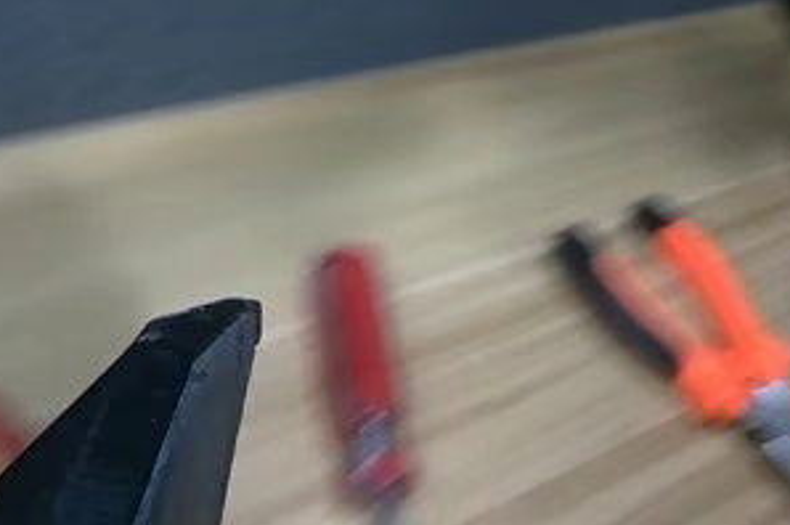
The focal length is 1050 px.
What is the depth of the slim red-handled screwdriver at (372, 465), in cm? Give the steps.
True span ≈ 1.9 cm
Edge pixels: (342, 470), (407, 461)
Span in pixels = √((407 - 342)² + (470 - 461)²) = 66 px
Distance = focal length · true span / span in pixels = 1050 · 1.9 / 66 = 30.2 cm
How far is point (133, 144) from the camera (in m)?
0.356
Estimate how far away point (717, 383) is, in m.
0.353
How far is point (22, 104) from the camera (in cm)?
31.7
